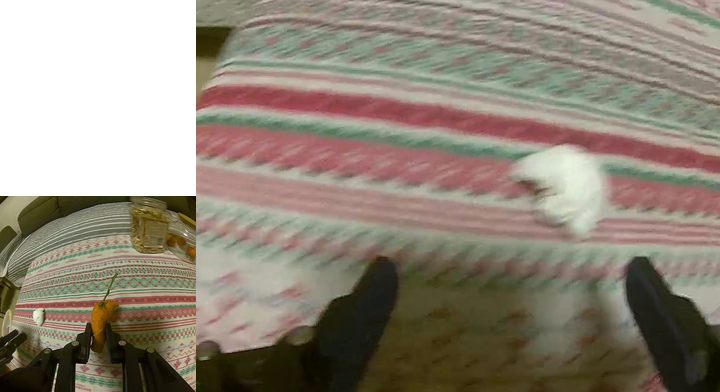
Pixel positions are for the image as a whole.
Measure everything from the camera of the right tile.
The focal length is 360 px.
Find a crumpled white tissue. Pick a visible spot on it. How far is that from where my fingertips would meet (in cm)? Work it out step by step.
Where the fingertips would meet: pixel (511, 264), depth: about 13.1 cm
Crumpled white tissue: pixel (563, 192), depth: about 14.6 cm
Forward = object depth - fingertip depth = 14.6 - 13.1 = 1.5 cm
Right of the fingertips: about 2.2 cm
Down from the fingertips: about -2.6 cm
Distance = sqrt(forward^2 + right^2 + down^2) = sqrt(1.5^2 + 2.2^2 + (-2.6)^2) = 3.7 cm
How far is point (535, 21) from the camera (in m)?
0.213
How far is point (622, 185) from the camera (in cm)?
17.7
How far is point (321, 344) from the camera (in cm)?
6.7
